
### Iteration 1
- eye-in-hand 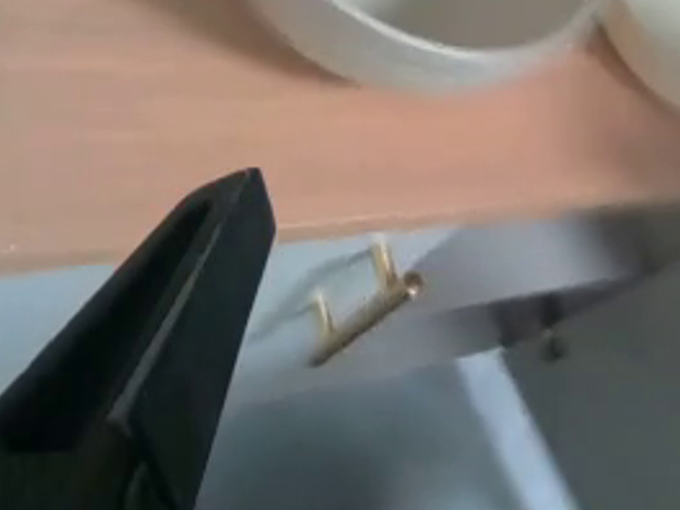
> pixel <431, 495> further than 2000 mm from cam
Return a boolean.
false
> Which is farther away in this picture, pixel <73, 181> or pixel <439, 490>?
pixel <439, 490>

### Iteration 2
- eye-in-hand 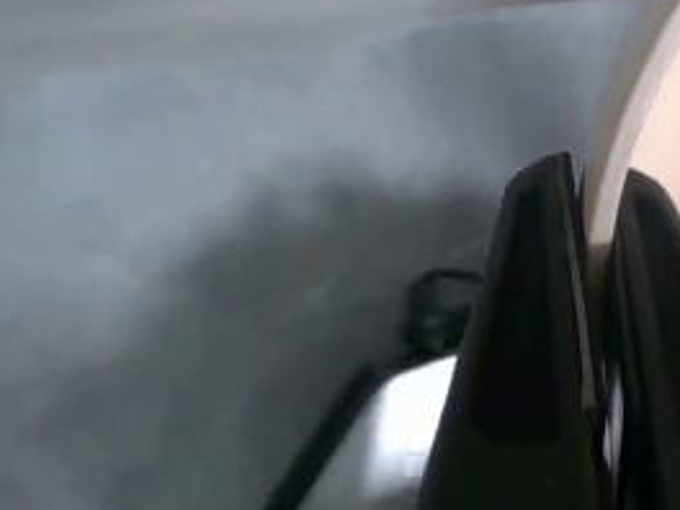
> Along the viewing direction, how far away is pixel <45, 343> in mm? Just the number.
731
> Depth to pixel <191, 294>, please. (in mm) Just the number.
746
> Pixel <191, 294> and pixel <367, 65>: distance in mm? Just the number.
247
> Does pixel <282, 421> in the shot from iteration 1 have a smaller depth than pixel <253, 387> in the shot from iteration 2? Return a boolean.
false
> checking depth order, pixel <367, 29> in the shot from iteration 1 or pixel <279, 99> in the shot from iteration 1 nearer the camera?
pixel <367, 29> in the shot from iteration 1

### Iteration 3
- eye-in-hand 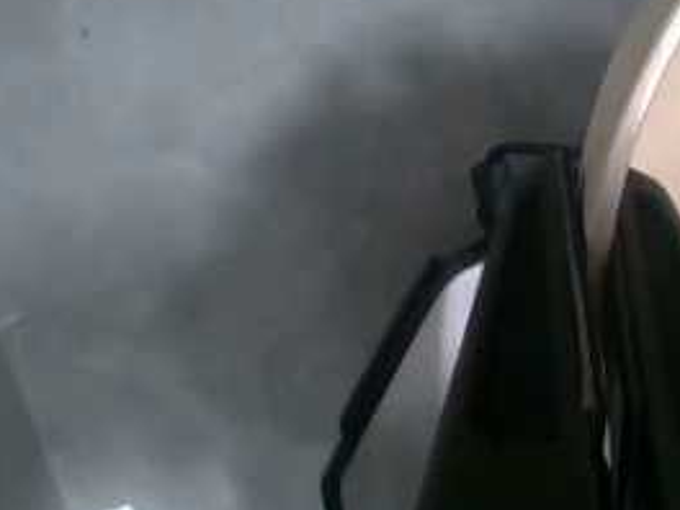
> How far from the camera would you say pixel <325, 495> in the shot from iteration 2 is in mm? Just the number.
535
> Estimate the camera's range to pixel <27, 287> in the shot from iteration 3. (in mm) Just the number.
717
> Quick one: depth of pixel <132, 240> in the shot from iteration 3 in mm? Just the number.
707
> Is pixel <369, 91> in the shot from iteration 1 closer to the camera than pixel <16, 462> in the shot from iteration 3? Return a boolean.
true
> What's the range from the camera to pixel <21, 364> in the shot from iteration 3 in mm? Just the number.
730
